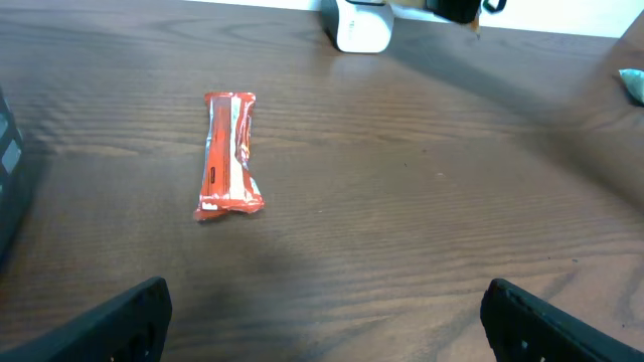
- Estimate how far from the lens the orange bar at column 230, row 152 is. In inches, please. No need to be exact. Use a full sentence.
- In this image, the depth of the orange bar at column 230, row 152 is roughly 11 in.
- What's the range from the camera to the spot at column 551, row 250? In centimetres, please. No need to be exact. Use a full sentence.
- The estimated depth of the spot at column 551, row 250 from the camera is 30 cm.
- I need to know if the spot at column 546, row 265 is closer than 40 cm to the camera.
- yes
